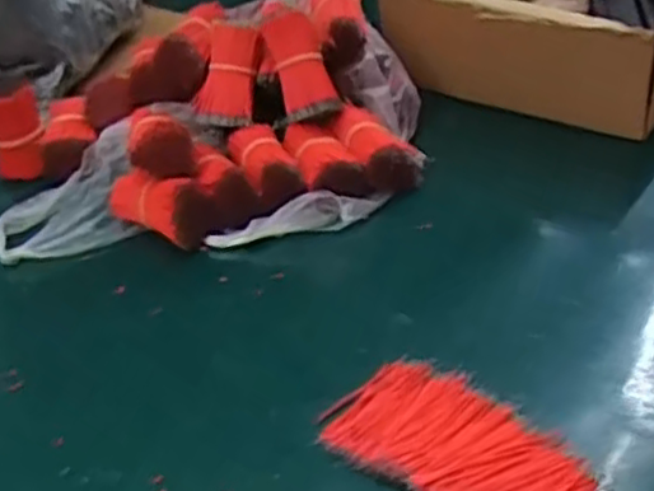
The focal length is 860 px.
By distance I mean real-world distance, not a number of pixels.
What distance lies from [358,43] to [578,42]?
147 mm

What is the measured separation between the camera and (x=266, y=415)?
16.62 inches

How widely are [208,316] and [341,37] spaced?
0.720 ft

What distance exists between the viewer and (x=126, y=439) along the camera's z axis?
0.413m

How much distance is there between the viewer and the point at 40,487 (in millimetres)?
394

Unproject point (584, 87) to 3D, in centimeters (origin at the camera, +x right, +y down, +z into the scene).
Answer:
(17.7, -10.9, 58.7)

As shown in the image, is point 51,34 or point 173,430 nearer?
point 173,430

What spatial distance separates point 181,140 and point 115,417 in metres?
0.186

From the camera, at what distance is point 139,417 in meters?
0.423

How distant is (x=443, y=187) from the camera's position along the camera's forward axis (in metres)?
0.576

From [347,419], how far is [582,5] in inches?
16.55

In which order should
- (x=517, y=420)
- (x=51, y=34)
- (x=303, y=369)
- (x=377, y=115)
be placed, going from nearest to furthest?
(x=517, y=420) → (x=303, y=369) → (x=377, y=115) → (x=51, y=34)

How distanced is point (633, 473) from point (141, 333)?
0.870 feet

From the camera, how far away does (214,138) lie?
0.590 metres

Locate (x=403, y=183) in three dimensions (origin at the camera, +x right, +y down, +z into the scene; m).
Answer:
(0.051, -0.040, 0.564)

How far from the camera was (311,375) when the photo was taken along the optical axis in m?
0.443

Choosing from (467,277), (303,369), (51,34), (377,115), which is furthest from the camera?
(51,34)

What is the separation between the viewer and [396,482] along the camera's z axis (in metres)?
0.376

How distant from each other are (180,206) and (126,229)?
5.5 cm

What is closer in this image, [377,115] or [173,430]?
[173,430]

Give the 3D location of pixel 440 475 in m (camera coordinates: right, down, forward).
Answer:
(0.049, 0.100, 0.365)

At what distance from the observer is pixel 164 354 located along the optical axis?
0.462 metres

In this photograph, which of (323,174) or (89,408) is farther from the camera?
(323,174)
